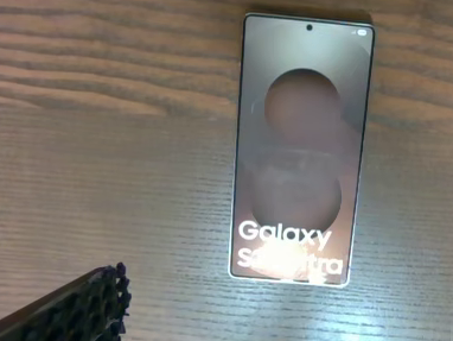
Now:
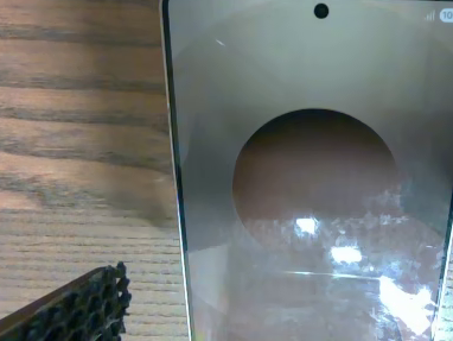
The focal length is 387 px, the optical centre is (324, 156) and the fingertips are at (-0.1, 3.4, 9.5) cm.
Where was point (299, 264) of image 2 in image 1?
[292, 146]
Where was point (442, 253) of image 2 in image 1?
[360, 143]
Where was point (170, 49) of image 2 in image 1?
[244, 40]
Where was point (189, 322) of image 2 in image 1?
[233, 183]
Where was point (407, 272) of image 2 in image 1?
[344, 152]
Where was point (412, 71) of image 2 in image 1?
[346, 56]
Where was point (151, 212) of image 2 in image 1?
[220, 120]
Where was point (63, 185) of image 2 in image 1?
[179, 104]
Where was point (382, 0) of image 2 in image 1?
[334, 25]
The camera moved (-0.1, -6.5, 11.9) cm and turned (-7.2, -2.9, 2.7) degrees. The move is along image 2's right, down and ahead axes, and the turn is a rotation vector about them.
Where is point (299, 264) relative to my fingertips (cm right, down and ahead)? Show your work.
In image 1: (292, 146)
Lens distortion: small
With the camera's turn undone = (292, 146) rotated by (7.2, 2.9, -2.7) degrees = (310, 98)
Disparity in y = 98 − 264 = -166 px
Pixels from centre = 98 − 156 = -58 px
Depth = (focal length × move down − pixels from centre × move ahead) ÷ disparity = (387 × (-6.5) − (-58) × 11.9) ÷ (-166) = (-2515.5 − (-690.2)) ÷ (-166) = -1825.3 ÷ (-166) = 11.0 cm
Right of the camera = (x − centre x) × depth ÷ focal length = (299 − 324) × 11.0 ÷ 387 = -0.7 cm
Down from the camera = (y − centre y) × depth ÷ focal length = (264 − 156) × 11.0 ÷ 387 = 3.1 cm
From the fingertips = (right, down, depth) − fingertips = (-0.7, 3.1, 11.0) − (-0.1, 3.4, 9.5) = (-0.6, -0.3, 1.5) cm
Between the fingers? maybe
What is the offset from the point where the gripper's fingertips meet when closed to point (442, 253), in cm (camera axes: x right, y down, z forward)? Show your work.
In image 1: (360, 143)
Lens distortion: small
With the camera's turn undone = (360, 143) rotated by (7.2, 2.9, -2.7) degrees = (379, 91)
Disparity in y = 91 − 253 = -162 px
Pixels from centre = 91 − 156 = -65 px
Depth = (focal length × move down − pixels from centre × move ahead) ÷ disparity = (387 × (-6.5) − (-65) × 11.9) ÷ (-162) = (-2515.5 − (-773.5)) ÷ (-162) = -1742 ÷ (-162) = 10.8 cm
Right of the camera = (x − centre x) × depth ÷ focal length = (442 − 324) × 10.8 ÷ 387 = 3.3 cm
Down from the camera = (y − centre y) × depth ÷ focal length = (253 − 156) × 10.8 ÷ 387 = 2.7 cm
From the fingertips = (right, down, depth) − fingertips = (3.3, 2.7, 10.8) − (-0.1, 3.4, 9.5) = (3.4, -0.7, 1.3) cm
Between the fingers? maybe
